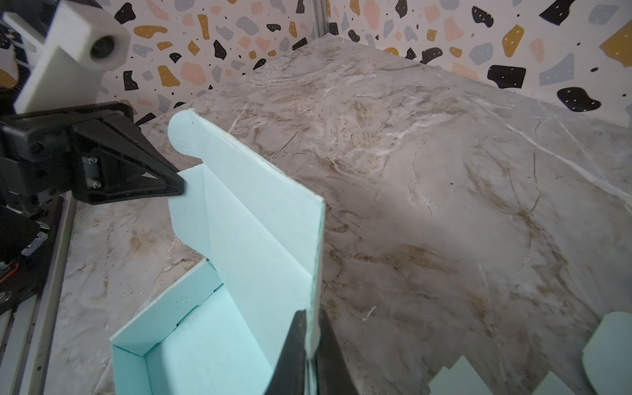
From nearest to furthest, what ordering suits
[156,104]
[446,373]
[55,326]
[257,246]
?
[257,246] → [446,373] → [55,326] → [156,104]

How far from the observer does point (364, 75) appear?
478 millimetres

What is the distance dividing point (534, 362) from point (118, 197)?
0.356 m

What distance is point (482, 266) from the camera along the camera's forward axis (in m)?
0.215

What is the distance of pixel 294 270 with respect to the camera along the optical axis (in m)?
0.102

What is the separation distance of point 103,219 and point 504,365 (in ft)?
1.745

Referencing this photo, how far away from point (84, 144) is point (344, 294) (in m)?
0.248

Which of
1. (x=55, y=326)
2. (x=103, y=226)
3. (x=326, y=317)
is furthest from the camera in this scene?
(x=103, y=226)

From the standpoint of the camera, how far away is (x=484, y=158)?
292 mm

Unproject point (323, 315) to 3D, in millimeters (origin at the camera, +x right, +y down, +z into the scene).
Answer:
(5, 44, 87)

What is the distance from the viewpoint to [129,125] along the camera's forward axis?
192 millimetres

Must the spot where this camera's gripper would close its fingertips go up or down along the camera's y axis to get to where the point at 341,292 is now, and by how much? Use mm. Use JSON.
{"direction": "down", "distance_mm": 42}

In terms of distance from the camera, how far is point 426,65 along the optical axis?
45.8 cm

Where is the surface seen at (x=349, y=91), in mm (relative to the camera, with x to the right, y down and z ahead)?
(79, -197, 452)

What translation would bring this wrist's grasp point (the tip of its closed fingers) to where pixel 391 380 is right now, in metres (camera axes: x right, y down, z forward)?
(0.066, 0.089, 0.084)

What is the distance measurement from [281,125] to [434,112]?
10.55 inches

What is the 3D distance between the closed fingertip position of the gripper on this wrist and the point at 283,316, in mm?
34

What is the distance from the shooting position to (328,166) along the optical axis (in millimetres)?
336

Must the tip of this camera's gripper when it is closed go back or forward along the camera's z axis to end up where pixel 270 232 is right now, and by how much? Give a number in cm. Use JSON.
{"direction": "forward", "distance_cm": 2.0}

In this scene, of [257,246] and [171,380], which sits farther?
[171,380]

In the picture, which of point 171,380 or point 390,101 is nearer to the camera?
point 171,380

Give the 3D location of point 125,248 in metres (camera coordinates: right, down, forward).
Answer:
(-0.263, 0.071, 0.314)

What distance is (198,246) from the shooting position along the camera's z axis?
0.224 metres

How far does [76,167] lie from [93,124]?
34mm

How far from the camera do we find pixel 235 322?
0.720 feet

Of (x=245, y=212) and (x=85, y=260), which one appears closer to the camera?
(x=245, y=212)

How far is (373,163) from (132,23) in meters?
0.611
